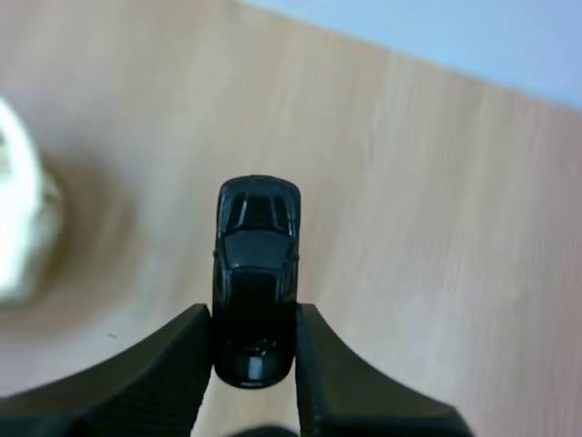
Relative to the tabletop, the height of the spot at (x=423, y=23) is 2.7 centimeters.
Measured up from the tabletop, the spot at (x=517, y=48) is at 3.2 centimeters.
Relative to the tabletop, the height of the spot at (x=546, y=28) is 5.3 centimeters.
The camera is 24.4 centimeters above the tabletop.
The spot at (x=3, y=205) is 7.0 centimeters above the tabletop.
